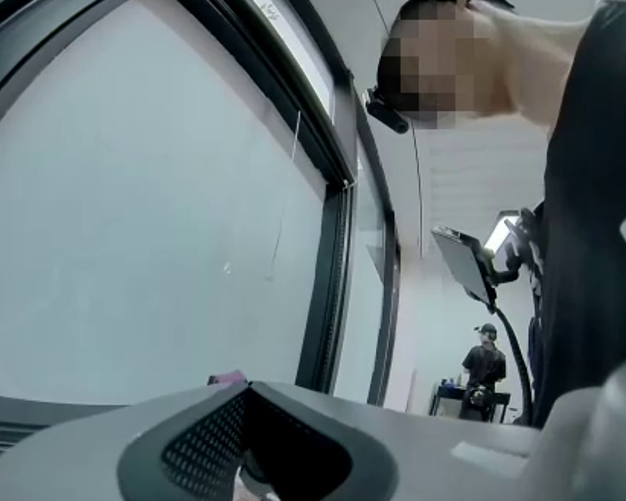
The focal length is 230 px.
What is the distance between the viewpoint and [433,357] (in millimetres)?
3108

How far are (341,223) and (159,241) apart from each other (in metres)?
0.63

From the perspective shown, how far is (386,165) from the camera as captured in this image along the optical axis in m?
2.10

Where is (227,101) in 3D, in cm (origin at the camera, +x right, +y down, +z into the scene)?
(-16.3, -32.6, 42.9)

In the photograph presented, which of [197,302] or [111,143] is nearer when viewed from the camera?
[111,143]

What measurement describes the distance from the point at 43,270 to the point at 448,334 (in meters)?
3.98

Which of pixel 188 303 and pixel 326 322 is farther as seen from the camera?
pixel 326 322

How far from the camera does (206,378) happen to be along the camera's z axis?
0.34 m

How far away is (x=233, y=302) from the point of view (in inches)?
16.59

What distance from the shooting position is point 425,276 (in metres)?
3.46

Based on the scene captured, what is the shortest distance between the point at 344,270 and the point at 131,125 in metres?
0.68

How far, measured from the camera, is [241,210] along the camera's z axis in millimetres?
456

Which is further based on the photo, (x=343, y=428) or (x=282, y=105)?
(x=282, y=105)

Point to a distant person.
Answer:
[485,361]

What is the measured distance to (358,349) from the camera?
4.720ft

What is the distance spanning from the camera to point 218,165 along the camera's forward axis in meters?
0.40

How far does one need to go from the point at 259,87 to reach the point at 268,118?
0.08 metres

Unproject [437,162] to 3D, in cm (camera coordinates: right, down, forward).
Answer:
(115.5, -79.9, 205.3)
